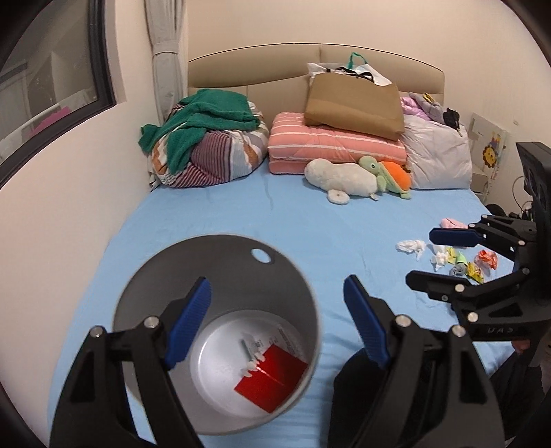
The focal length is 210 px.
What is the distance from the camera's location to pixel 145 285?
0.219 meters

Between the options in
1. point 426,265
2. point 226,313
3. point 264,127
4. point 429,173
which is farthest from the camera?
point 264,127

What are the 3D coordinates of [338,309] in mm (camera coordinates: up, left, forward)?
(-196, -142, 447)

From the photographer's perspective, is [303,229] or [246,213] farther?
[246,213]

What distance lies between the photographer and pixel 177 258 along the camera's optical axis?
0.248 m

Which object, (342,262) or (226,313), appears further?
(342,262)

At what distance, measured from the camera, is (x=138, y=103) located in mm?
758

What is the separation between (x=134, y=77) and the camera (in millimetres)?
661

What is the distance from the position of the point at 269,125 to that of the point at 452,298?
1249 millimetres

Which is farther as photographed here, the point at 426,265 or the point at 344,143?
the point at 344,143

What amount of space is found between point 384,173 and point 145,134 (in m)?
1.113

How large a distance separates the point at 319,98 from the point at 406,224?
0.616m

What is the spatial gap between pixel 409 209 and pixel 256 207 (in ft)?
1.935

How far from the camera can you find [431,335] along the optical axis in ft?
0.202

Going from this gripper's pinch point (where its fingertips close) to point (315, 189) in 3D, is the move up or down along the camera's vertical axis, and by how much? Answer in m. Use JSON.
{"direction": "up", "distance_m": 0.177}

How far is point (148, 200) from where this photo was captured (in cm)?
87.5

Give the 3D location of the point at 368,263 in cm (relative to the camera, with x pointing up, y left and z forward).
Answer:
(-10.6, -25.2, 53.8)

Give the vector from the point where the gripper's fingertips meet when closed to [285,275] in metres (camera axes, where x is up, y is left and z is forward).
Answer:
(-0.026, -0.010, 0.119)

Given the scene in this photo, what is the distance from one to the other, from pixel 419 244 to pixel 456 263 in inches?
6.58

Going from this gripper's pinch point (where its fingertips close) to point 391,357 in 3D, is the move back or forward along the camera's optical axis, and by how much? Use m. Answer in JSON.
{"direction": "back", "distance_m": 0.072}

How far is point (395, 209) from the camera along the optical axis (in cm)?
70.2

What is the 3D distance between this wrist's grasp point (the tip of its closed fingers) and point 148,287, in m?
0.192

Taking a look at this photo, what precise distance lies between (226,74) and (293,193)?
0.915 meters

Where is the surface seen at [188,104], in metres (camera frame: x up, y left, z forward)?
(0.604, 0.443, 0.868)

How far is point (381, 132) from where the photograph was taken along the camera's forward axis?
2.420 ft

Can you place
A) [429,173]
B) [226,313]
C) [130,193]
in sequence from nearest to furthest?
[226,313]
[429,173]
[130,193]

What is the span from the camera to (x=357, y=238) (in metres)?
0.611
